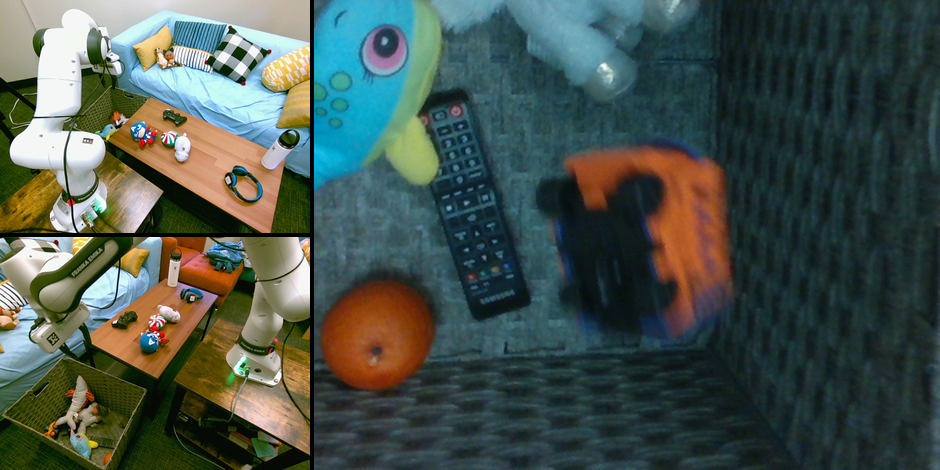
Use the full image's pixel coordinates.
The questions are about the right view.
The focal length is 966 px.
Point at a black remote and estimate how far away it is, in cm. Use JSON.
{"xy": [472, 205], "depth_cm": 65.8}
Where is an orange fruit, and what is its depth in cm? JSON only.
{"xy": [378, 333], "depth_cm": 62.3}
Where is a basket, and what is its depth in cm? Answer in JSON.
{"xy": [838, 79], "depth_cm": 49.6}
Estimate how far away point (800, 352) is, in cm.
54.7
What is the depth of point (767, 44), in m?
0.592
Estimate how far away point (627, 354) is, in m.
0.700
